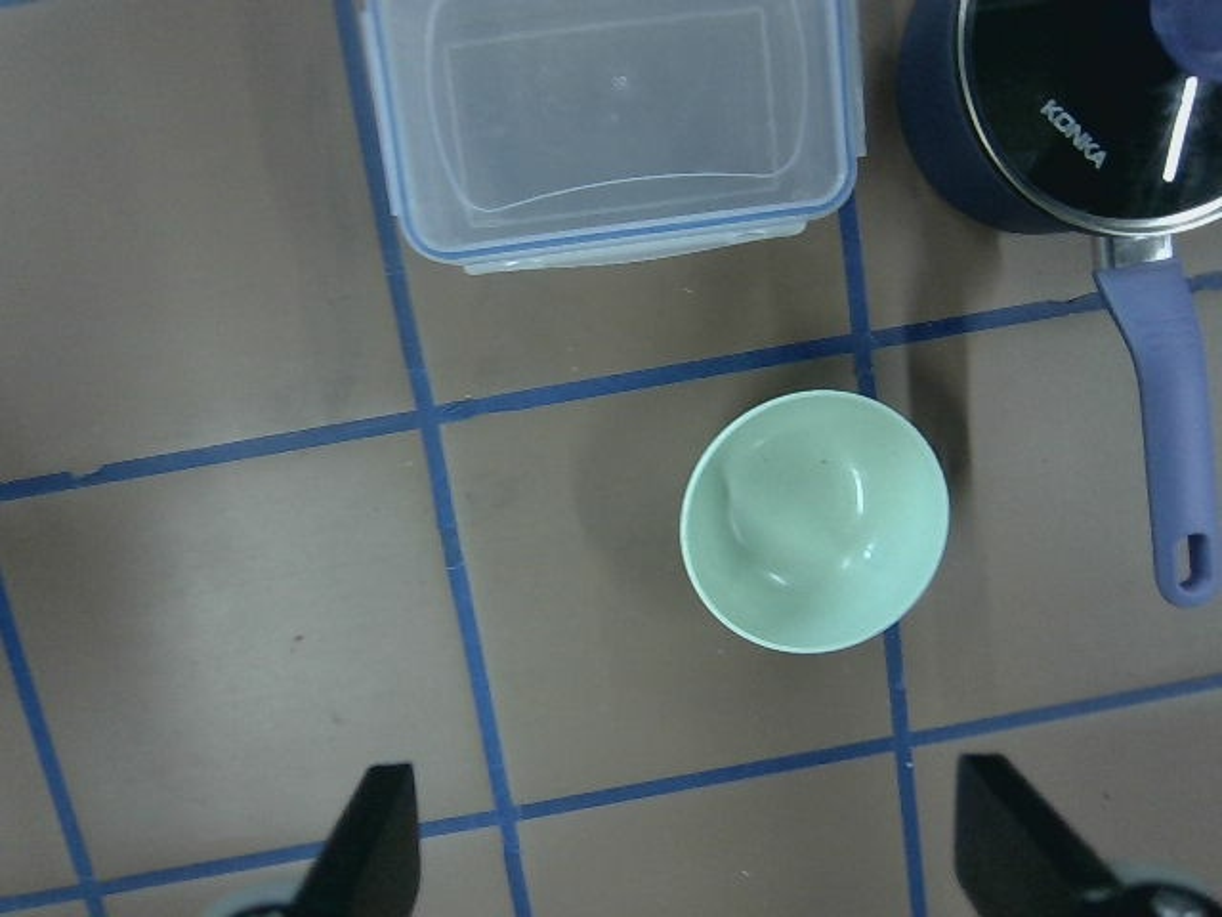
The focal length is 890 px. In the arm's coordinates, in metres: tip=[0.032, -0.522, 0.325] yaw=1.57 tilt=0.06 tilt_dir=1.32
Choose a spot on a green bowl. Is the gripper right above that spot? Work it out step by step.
Green bowl: at (816, 505)
Going straight down, the gripper lands at: (606, 490)
Error right in the picture ≈ 0.115 m
Error up in the picture ≈ -0.011 m
Picture right, in the arm's axes = (cos(yaw), sin(yaw)) = (cos(1.57), sin(1.57)) = (0.001, 1.000)
Picture up, in the arm's axes = (-sin(yaw), cos(yaw)) = (-1.000, 0.001)
Move = error right × picture right + error up × picture up = 0.115 × (0.001, 1.000) + (-0.011) × (-1.000, 0.001) = (0.011, 0.115) m
Goal = tip + move = (0.032, -0.522) + (0.011, 0.115) = (0.043, -0.407) m
Distance to move = √(0.011² + 0.115²) = 0.116 m
Lined up (within 0.02 m)? 0.116 ≥ 0.02, so no
